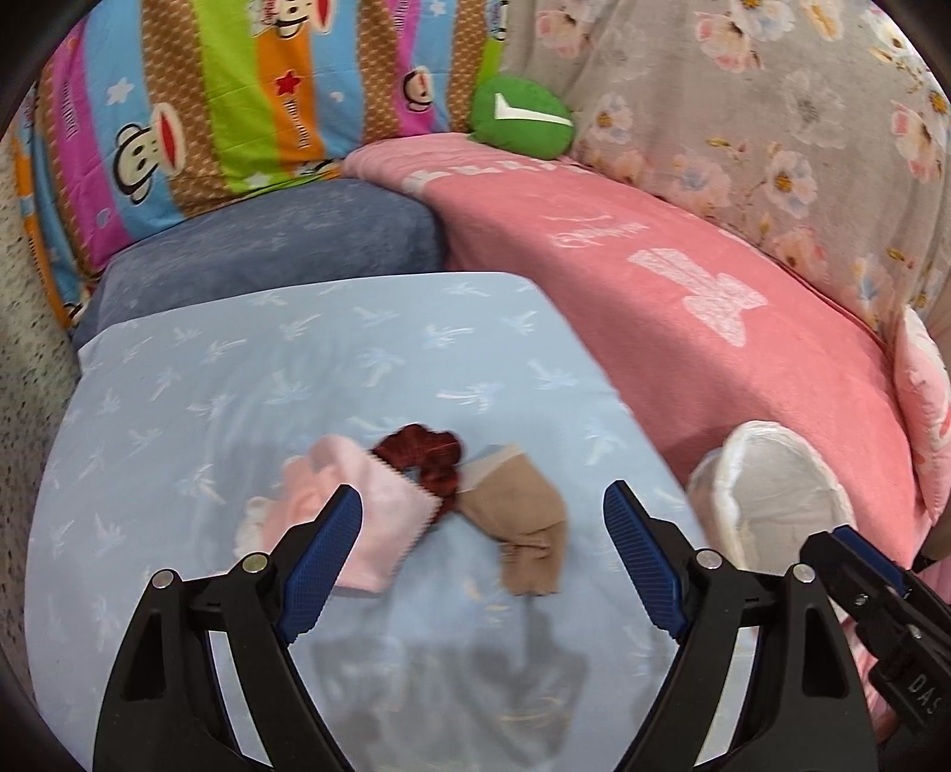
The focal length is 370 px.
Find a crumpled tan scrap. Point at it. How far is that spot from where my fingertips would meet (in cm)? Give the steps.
Where the fingertips would meet: pixel (483, 484), depth ≈ 13.1 cm
Crumpled tan scrap: pixel (523, 522), depth ≈ 22.8 cm
Forward = object depth - fingertip depth = 22.8 - 13.1 = 9.7 cm
Right of the fingertips ≈ 2.6 cm
Down from the fingertips ≈ 5.3 cm
Distance = √(forward² + right² + down²) = √(9.7² + 2.6² + 5.3²) = 11.4 cm
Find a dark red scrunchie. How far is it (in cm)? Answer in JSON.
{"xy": [425, 455], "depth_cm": 25.5}
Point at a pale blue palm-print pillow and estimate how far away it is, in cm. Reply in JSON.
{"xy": [369, 368], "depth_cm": 33.4}
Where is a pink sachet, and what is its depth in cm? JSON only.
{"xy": [380, 511], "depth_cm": 21.3}
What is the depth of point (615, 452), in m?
0.305
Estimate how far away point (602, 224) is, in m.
0.600
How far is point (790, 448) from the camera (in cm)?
32.2
